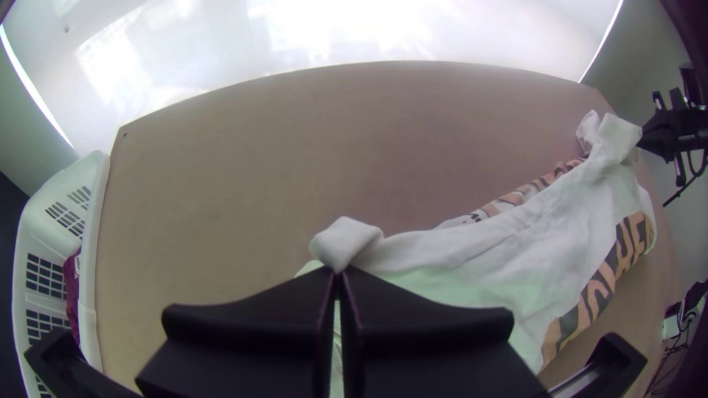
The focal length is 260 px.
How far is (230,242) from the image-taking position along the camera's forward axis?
20.3 centimetres

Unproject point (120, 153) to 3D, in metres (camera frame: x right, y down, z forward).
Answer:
(-0.297, -0.069, 0.252)

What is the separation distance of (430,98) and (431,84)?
33 millimetres

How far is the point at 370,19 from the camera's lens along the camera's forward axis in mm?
389

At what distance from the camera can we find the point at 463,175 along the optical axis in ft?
0.769

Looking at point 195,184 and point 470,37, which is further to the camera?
point 470,37

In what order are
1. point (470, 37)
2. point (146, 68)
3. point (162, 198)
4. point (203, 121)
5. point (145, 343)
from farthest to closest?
point (470, 37) → point (146, 68) → point (203, 121) → point (162, 198) → point (145, 343)

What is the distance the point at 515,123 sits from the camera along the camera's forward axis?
0.904 feet

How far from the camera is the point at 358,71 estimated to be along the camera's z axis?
12.08 inches

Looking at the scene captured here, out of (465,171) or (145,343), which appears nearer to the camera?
(145,343)

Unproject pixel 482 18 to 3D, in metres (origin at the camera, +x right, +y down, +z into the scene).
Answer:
(0.350, -0.444, 0.409)

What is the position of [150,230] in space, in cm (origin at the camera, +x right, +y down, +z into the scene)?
(-18.8, 2.7, 20.6)

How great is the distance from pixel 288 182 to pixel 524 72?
495 mm

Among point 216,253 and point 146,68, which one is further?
point 146,68

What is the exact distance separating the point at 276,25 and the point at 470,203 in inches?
16.75

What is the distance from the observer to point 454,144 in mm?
252

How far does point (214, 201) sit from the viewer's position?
0.221m

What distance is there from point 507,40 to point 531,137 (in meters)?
0.409

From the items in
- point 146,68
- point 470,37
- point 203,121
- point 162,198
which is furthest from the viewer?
point 470,37

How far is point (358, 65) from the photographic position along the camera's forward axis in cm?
31.5

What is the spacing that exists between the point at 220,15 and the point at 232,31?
0.046m

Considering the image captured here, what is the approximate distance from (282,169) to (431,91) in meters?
0.219

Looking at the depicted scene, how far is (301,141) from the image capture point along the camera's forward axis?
0.250 metres
